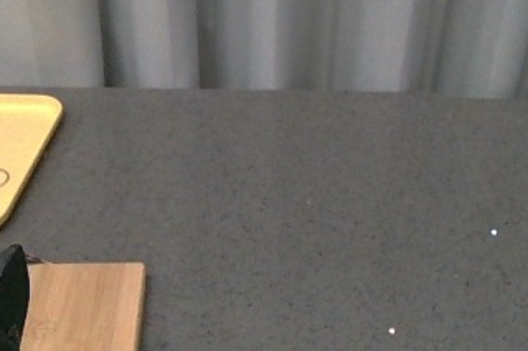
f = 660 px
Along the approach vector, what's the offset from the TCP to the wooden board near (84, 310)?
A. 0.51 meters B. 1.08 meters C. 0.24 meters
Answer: C
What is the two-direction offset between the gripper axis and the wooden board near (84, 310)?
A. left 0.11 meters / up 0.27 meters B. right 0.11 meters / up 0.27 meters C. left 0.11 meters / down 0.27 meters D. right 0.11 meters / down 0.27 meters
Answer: C
